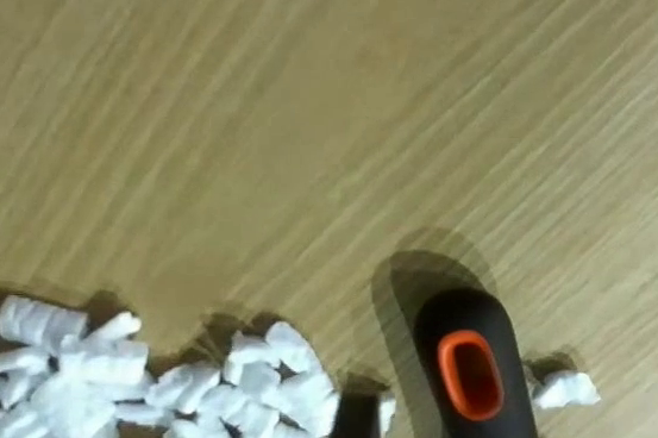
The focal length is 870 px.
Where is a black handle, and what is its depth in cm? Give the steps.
Position in the image: (467, 339)
Endpoints: (444, 422), (529, 398)
Span in pixels = sqrt((529 - 444)**2 + (422 - 398)**2) = 88 px
True span ~ 3.4 cm
Depth = focal length * true span / span in pixels = 870 * 3.4 / 88 = 33.6 cm
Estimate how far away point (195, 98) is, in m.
0.30
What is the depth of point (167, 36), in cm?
28.7
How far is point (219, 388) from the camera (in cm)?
34.5
